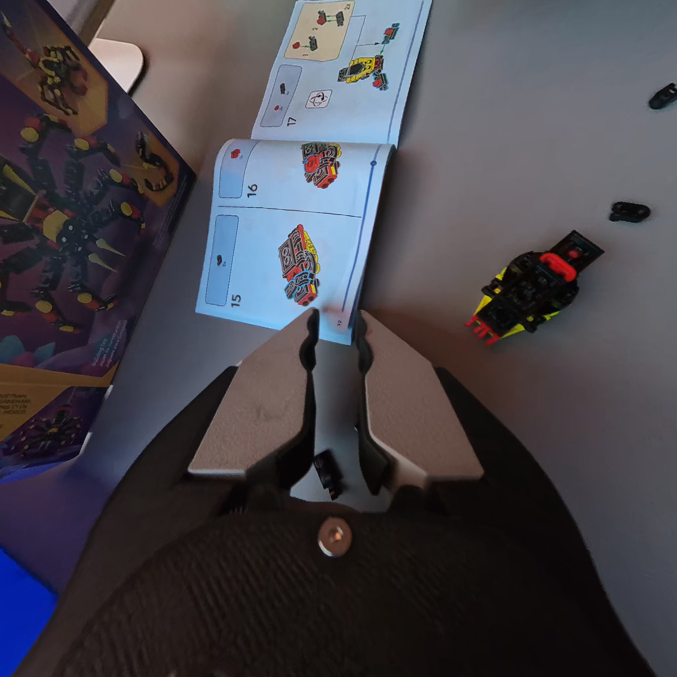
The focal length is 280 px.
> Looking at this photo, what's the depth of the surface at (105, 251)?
0.157 metres.
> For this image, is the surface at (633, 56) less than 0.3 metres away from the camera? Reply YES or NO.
YES.
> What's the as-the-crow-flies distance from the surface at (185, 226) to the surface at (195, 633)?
0.215 metres.
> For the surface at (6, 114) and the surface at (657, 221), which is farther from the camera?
The surface at (657, 221).
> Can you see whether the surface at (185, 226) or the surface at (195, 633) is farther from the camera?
The surface at (185, 226).
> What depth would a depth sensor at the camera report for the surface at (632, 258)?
0.140 metres.
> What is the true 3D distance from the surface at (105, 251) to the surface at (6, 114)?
0.061 metres.
